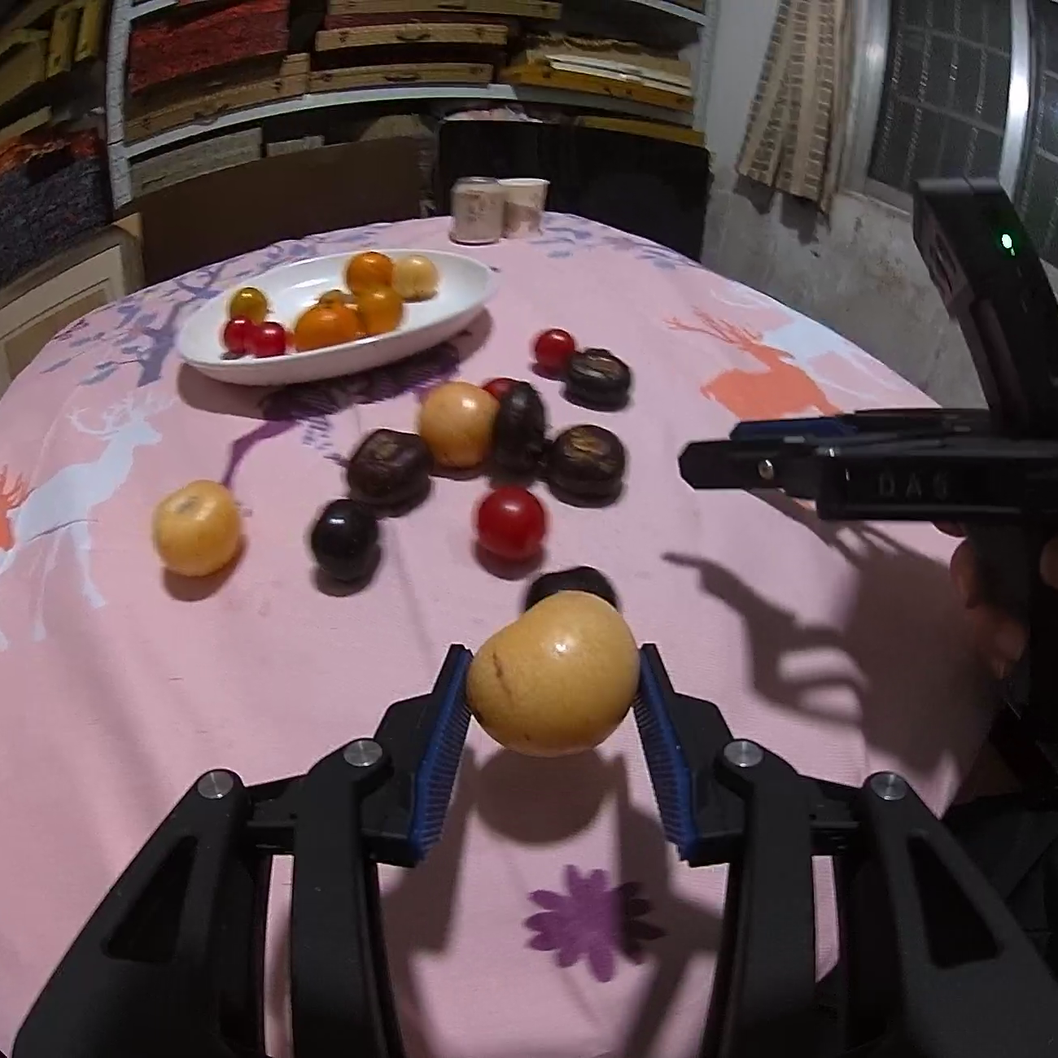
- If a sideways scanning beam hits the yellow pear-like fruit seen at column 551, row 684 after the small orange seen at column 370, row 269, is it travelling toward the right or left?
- Right
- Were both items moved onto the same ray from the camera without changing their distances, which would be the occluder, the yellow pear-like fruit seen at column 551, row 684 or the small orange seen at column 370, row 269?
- The yellow pear-like fruit
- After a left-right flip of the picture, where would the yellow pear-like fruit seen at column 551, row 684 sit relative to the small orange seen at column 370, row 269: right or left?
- Left
